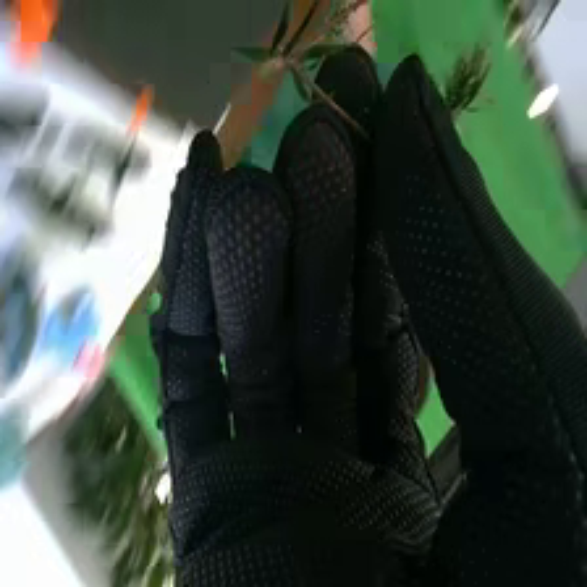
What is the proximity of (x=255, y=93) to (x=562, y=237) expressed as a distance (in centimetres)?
165.7

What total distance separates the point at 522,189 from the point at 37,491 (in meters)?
3.645

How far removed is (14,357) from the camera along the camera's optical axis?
0.176 metres

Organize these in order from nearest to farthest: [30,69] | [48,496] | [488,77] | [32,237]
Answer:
[30,69] < [32,237] < [488,77] < [48,496]

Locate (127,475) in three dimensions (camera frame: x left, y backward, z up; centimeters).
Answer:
(158.1, -274.4, -96.8)

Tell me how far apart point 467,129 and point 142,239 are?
4.513 ft

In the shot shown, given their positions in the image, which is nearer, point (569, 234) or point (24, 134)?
point (24, 134)

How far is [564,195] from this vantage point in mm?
1363

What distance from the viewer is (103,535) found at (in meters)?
2.670

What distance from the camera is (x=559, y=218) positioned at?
1.374m

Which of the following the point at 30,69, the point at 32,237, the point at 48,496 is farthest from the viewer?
the point at 48,496

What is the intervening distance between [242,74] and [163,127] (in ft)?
0.319

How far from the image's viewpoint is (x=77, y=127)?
0.168 meters

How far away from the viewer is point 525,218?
4.479 feet

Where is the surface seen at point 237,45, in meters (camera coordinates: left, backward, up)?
(0.053, -0.263, 0.123)

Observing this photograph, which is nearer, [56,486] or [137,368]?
[137,368]

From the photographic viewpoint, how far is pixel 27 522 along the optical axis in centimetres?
244.4

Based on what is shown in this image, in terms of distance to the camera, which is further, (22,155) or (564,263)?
(564,263)

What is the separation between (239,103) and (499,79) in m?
1.386

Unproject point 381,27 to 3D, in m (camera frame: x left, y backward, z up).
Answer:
(-0.355, -1.232, 0.622)

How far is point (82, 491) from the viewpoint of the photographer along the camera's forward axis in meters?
2.655

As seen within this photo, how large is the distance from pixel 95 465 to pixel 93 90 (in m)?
3.201

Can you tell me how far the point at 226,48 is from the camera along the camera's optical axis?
25.2 centimetres
